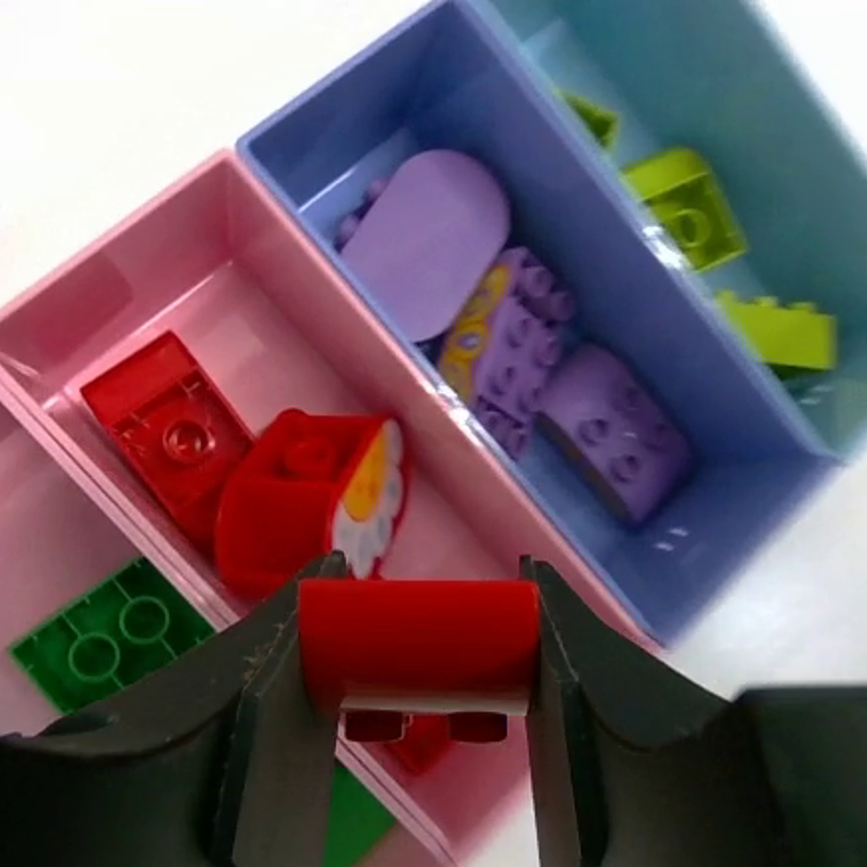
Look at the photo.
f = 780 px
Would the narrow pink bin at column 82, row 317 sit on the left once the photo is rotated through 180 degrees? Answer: no
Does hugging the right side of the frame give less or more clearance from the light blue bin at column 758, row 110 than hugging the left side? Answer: less
